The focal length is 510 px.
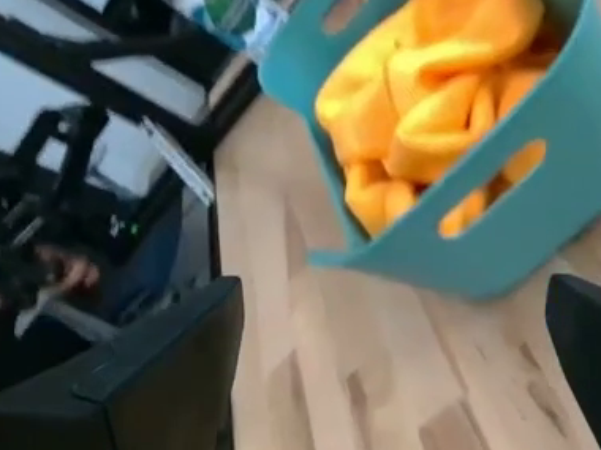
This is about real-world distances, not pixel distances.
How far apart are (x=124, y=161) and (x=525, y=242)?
7.434ft

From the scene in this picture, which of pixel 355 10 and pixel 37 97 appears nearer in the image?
pixel 355 10

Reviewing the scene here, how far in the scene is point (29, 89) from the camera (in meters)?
2.975

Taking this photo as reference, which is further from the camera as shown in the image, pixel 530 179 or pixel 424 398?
pixel 424 398

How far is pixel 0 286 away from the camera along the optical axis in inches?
28.65

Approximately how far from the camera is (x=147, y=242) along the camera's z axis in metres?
0.922

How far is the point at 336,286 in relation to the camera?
43.5 centimetres

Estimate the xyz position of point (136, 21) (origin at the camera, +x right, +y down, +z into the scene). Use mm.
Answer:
(-1048, -1322, 3388)

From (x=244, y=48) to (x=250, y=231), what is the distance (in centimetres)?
21.5

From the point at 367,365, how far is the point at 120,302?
5.976 ft

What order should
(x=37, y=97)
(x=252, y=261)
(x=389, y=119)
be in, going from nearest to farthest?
1. (x=389, y=119)
2. (x=252, y=261)
3. (x=37, y=97)

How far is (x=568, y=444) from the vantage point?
0.789ft

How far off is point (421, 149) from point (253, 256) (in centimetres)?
33.9

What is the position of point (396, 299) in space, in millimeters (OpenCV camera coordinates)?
(71, 54, 373)

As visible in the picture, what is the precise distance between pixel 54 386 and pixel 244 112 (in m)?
0.736

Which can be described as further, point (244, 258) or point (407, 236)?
point (244, 258)

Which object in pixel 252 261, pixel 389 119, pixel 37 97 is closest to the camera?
pixel 389 119

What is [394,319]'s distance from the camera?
1.199ft

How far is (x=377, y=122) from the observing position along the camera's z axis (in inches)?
12.58

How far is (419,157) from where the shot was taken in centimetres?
26.4

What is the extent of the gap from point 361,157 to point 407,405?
16.3 cm

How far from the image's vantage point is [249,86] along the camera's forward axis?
0.762 m

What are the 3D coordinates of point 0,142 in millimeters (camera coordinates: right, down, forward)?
(-1702, -474, 3091)
